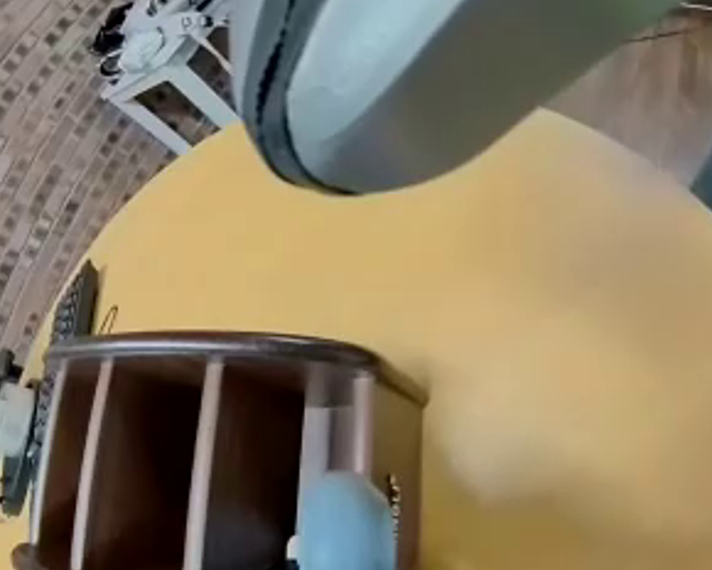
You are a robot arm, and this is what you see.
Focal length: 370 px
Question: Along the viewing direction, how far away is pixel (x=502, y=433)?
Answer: 155 millimeters

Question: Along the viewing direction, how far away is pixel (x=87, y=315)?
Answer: 414 millimeters

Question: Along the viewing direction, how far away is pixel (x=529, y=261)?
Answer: 190 millimeters

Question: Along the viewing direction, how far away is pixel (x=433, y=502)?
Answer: 152 millimeters

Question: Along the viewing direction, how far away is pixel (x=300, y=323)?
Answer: 243 millimeters

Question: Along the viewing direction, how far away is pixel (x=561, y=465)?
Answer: 137 millimeters

